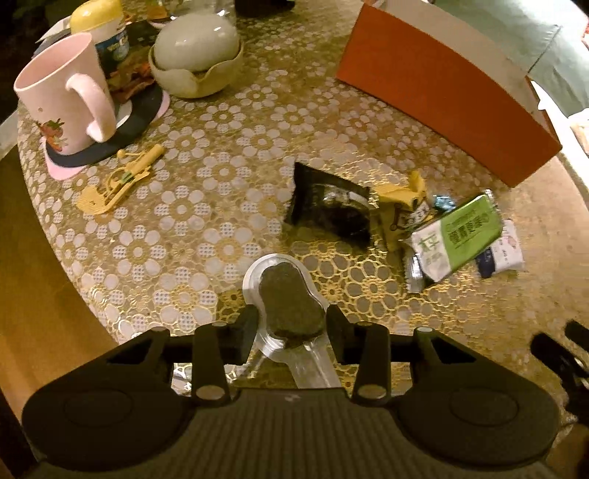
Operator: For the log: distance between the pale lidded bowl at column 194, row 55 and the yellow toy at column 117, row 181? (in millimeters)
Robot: Close to 126 mm.
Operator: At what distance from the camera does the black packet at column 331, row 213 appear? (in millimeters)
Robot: About 187 mm from the camera.
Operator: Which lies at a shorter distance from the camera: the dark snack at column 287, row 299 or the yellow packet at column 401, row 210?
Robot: Pretty sure it's the dark snack.
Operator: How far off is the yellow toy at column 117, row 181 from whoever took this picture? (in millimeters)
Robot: That's 194 mm.
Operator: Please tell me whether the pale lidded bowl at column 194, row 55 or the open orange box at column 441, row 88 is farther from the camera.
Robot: The more distant is the open orange box.
